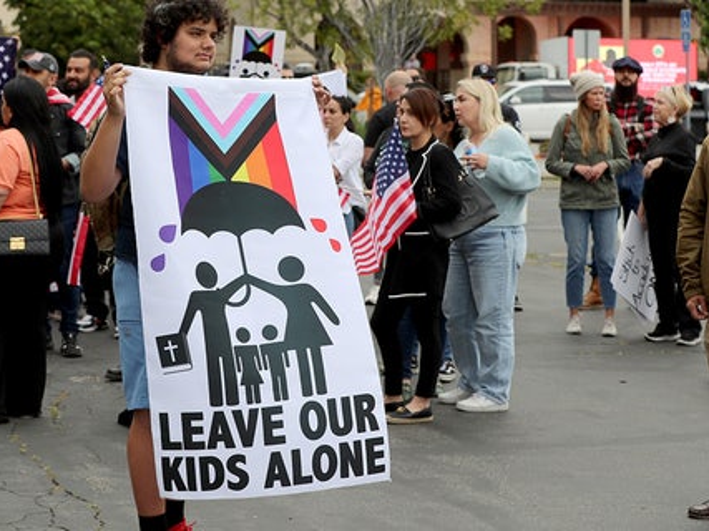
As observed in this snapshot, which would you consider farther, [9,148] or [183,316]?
[9,148]

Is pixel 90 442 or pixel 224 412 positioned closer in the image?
pixel 224 412

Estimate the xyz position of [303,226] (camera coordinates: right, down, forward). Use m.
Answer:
(-0.16, -0.12, 5.67)

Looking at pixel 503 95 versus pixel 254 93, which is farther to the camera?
pixel 503 95

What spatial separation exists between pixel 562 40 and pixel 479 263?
40.4m

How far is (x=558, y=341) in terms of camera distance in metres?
13.0

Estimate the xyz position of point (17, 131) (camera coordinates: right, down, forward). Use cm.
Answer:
(-175, -70, 937)

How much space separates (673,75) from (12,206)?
40.1 meters

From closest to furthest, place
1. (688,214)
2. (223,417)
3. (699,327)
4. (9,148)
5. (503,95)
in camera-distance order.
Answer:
(223,417)
(688,214)
(9,148)
(699,327)
(503,95)

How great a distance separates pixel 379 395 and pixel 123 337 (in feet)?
2.80

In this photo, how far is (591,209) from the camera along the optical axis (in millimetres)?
13365

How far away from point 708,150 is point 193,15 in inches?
107

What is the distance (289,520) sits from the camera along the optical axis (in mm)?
7281

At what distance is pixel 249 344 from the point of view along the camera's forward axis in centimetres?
548

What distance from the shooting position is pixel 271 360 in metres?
5.49

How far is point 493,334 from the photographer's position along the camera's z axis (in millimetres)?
9997

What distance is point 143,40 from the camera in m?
5.96

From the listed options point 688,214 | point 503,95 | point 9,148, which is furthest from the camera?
point 503,95

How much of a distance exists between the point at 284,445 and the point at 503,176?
505 centimetres

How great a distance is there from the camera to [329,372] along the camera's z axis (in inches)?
218

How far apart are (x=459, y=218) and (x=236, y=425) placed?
4286mm

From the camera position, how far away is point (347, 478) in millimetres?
5476

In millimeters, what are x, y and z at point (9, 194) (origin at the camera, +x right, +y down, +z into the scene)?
(-1797, -367, 9368)
